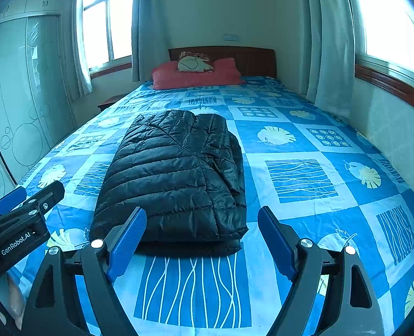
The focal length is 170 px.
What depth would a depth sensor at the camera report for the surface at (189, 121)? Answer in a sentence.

The depth is 383 mm.

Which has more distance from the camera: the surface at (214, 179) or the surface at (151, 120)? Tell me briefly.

Farther: the surface at (151, 120)

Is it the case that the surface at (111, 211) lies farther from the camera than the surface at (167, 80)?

No.

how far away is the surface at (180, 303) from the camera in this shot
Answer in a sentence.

I'd estimate 170 mm.

